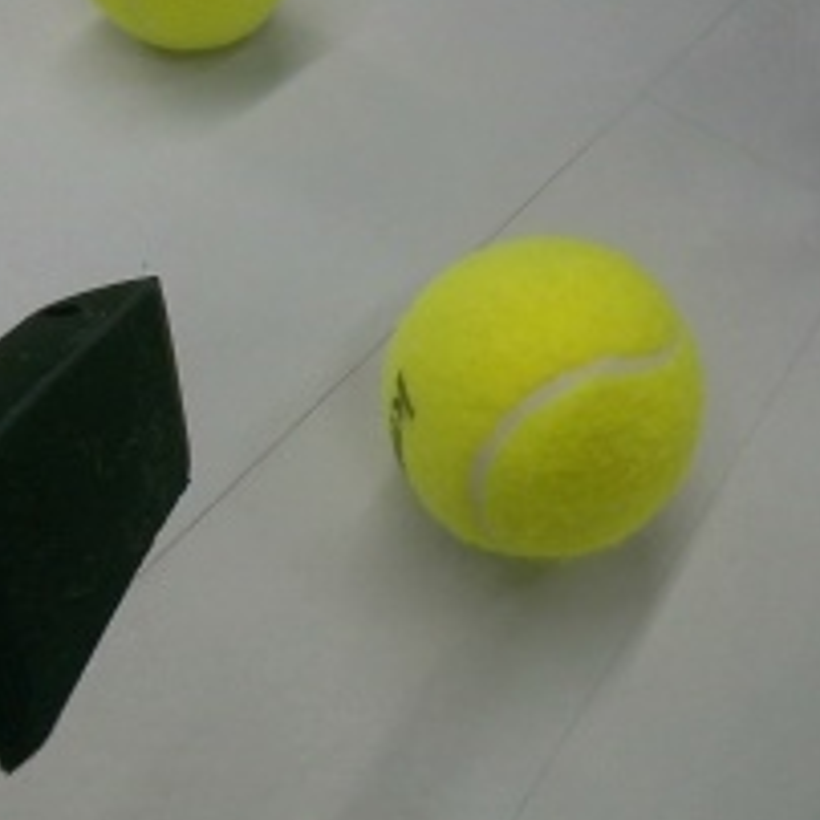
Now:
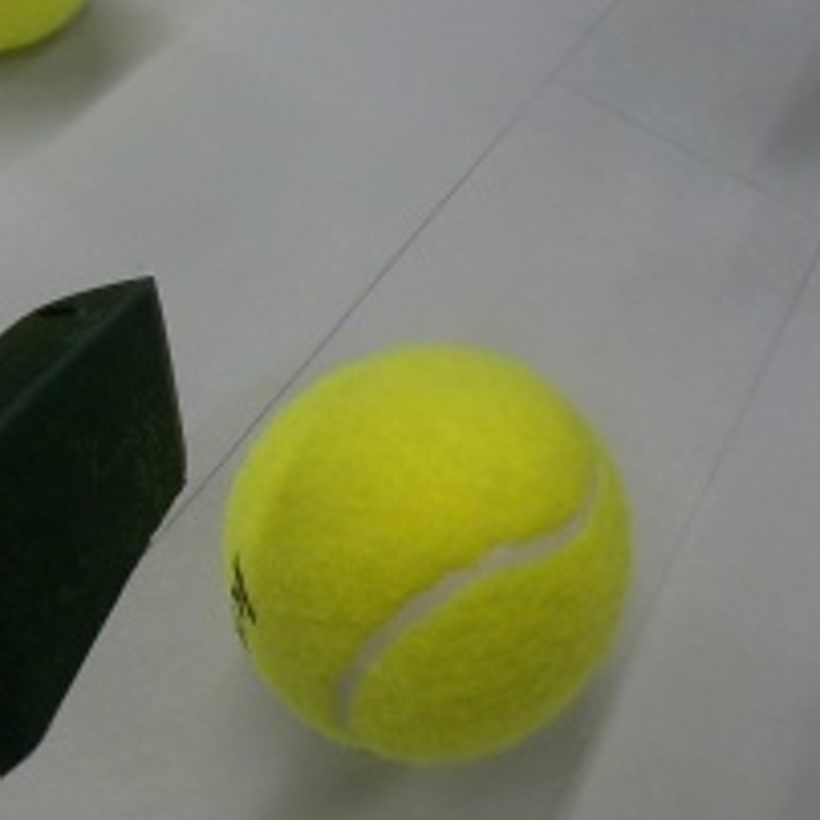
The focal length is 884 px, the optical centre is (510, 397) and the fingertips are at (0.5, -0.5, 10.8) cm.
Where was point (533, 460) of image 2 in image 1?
[632, 303]
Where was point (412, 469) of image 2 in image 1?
[542, 297]
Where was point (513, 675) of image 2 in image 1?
[610, 461]
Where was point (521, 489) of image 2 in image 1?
[623, 318]
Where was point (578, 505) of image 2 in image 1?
[665, 343]
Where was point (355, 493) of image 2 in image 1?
[498, 312]
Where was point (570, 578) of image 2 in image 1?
[657, 392]
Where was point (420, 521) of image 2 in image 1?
[547, 332]
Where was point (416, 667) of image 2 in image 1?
[538, 442]
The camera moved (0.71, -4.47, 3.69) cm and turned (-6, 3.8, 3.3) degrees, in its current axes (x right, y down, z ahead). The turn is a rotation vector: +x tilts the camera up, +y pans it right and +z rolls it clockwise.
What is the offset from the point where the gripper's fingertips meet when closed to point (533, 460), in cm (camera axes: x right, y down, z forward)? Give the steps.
In image 1: (632, 303)
Lens distortion: small
Corrected for the turn = (632, 303) rotated by (6, -3.8, -3.3) degrees = (566, 204)
Disparity in y = 204 - 460 = -256 px
Pixels from centre = 204 - 397 = -193 px
Depth = (focal length * move down - pixels from centre * move ahead) / disparity = (884 * (-4.47) - (-193) * 3.69) / (-256) = (-3951.48 - (-712.17)) / (-256) = -3239.31 / (-256) = 12.7 cm
Right of the camera = (x - centre x) * depth / focal length = (533 - 510) * 12.7 / 884 = 0.3 cm
Down from the camera = (y - centre y) * depth / focal length = (460 - 397) * 12.7 / 884 = 0.9 cm
Offset = (right, down, depth) - fingertips = (0.3, 0.9, 12.7) - (0.5, -0.5, 10.8) = (-0.2, 1.4, 1.9) cm
Would closing now pinch that exact spot? no
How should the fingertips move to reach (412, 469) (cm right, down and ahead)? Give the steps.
In image 1: (542, 297)
Lens distortion: small
Corrected for the turn = (542, 297) rotated by (6, -3.8, -3.3) degrees = (475, 202)
Disparity in y = 202 - 469 = -267 px
Pixels from centre = 202 - 397 = -195 px
Depth = (focal length * move down - pixels from centre * move ahead) / disparity = (884 * (-4.47) - (-195) * 3.69) / (-267) = (-3951.48 - (-719.55)) / (-267) = -3231.93 / (-267) = 12.1 cm
Right of the camera = (x - centre x) * depth / focal length = (412 - 510) * 12.1 / 884 = -1.3 cm
Down from the camera = (y - centre y) * depth / focal length = (469 - 397) * 12.1 / 884 = 1.0 cm
Offset = (right, down, depth) - fingertips = (-1.3, 1.0, 12.1) - (0.5, -0.5, 10.8) = (-1.8, 1.5, 1.3) cm
Would closing now pinch that exact spot? maybe
